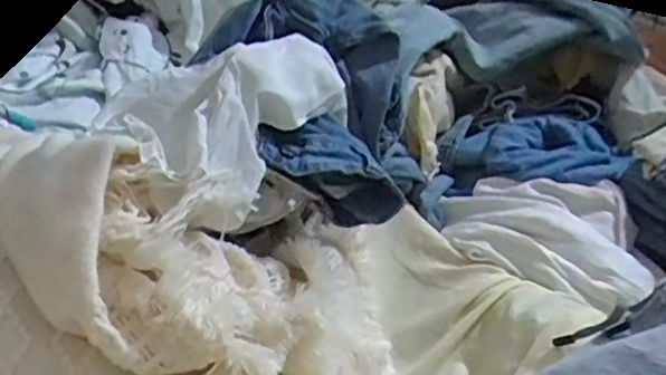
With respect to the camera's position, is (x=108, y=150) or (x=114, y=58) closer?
(x=108, y=150)

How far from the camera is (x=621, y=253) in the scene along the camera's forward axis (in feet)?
2.248

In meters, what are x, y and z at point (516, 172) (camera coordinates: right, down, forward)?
(0.220, -0.018, 0.798)

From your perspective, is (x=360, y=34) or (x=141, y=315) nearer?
(x=141, y=315)

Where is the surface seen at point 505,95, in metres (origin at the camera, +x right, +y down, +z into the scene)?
(0.235, -0.126, 0.910)

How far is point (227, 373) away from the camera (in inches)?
17.98

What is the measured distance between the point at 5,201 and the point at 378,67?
1.247ft

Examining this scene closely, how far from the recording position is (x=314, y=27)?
67.6 centimetres

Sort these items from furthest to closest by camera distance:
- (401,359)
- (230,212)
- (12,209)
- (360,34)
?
(360,34), (401,359), (230,212), (12,209)

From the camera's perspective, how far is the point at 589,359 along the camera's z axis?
1.574ft

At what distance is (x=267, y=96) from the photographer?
1.798ft

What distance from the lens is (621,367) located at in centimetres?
46.4

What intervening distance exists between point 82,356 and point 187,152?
6.64 inches

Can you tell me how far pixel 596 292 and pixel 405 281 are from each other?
7.34 inches

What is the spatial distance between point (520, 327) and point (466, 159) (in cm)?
29.1

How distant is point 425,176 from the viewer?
2.571ft

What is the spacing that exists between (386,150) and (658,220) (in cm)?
32.3

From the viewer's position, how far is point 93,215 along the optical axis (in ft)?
1.431

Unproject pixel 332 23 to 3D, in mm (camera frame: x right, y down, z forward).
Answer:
(-1, -167, 682)

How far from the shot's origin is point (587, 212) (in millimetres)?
742

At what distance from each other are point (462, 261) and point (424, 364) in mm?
139

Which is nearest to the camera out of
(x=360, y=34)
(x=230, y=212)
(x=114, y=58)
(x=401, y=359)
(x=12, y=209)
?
(x=12, y=209)

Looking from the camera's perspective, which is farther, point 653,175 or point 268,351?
point 653,175
